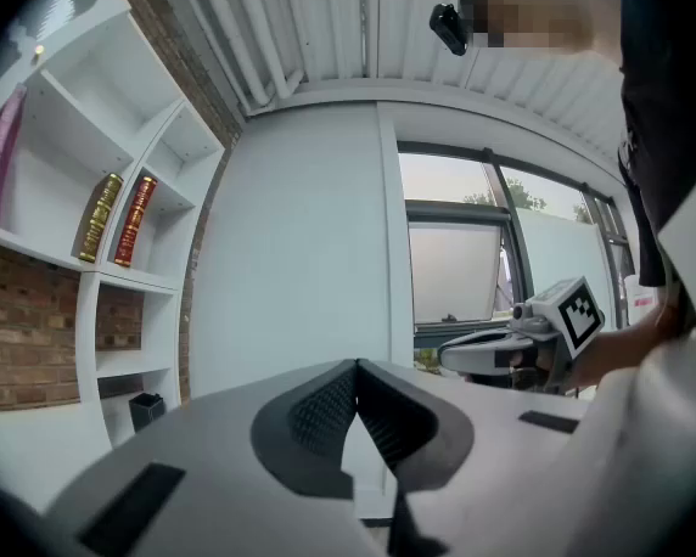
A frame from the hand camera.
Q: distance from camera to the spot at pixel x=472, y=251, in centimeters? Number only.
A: 109.5
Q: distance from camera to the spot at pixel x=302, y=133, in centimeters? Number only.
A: 101.8
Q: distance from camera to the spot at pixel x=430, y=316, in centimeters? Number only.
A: 105.4
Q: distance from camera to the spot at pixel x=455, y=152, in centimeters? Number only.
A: 117.9
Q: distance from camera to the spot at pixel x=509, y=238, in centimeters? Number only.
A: 103.7
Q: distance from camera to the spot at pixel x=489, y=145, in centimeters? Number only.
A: 111.9
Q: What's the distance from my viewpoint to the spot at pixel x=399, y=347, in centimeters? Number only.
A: 74.9
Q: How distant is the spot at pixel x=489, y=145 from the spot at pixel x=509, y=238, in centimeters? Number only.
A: 87.4
